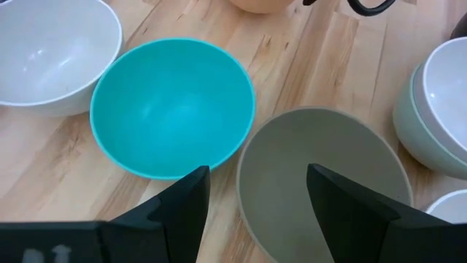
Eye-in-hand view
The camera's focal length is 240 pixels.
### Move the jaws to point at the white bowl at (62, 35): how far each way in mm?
Left 224 mm and up 71 mm.

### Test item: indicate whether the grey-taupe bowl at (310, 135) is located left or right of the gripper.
Right.

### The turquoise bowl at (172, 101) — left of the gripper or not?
Yes.

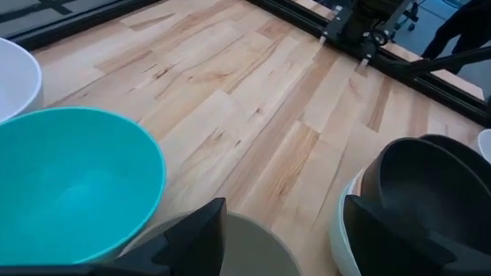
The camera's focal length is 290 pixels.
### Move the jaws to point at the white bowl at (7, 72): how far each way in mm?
Left 276 mm and up 40 mm.

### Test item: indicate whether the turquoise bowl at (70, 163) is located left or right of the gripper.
Left.

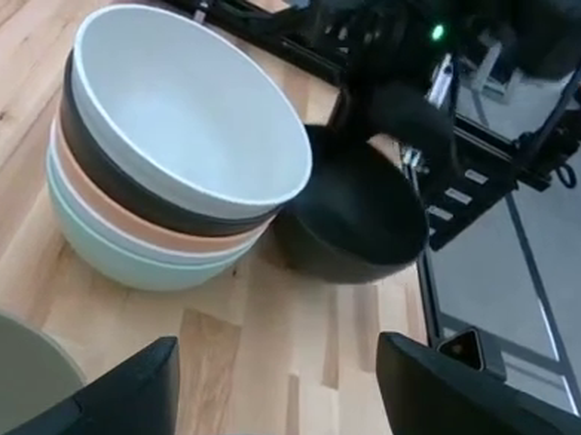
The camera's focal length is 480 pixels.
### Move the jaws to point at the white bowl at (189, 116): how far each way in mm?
Left 41 mm and up 42 mm.

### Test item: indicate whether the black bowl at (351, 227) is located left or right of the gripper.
Right.

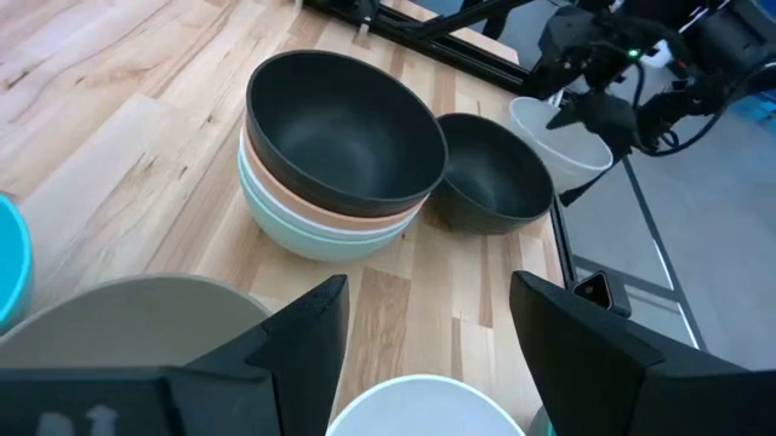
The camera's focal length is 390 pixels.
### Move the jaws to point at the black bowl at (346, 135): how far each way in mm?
Left 52 mm and up 9 mm.

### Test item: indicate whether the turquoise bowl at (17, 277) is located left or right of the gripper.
Left.

